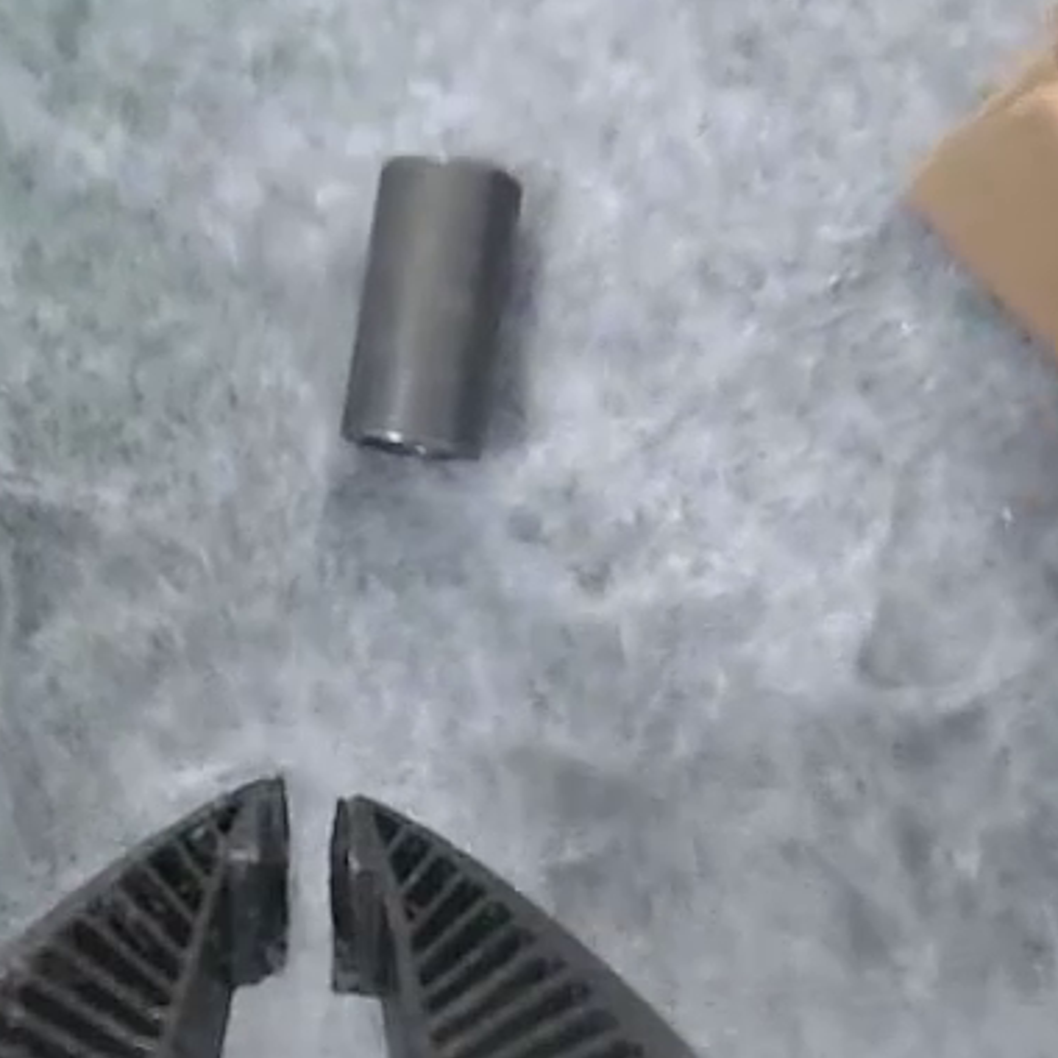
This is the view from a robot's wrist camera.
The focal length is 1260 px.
Give the true size of the sleeve along its longest axis. 1.5 in
check: width of the sleeve < 2 in? True or false? True
Quick one: depth of the sleeve? 6.2 in
